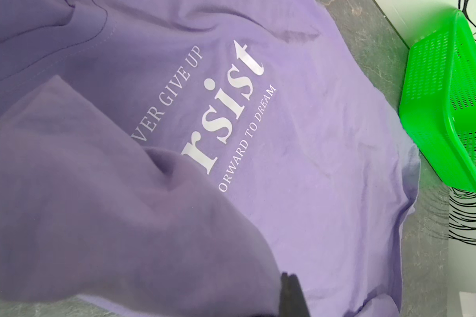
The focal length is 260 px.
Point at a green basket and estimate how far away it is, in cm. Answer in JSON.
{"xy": [448, 109], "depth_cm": 42.1}
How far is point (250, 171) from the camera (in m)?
0.270
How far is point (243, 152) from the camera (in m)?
0.265
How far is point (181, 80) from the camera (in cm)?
22.7
